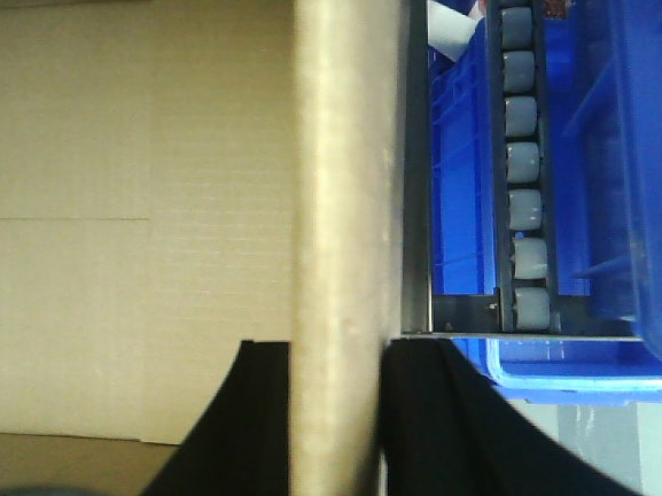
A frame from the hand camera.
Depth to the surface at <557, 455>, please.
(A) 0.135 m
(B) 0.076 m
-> B
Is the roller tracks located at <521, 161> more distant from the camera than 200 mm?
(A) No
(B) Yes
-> B
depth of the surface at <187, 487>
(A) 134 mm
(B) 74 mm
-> B
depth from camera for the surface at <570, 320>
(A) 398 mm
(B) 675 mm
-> A
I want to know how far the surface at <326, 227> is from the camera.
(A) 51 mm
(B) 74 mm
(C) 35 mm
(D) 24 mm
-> B
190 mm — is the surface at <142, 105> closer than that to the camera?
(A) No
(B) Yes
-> A
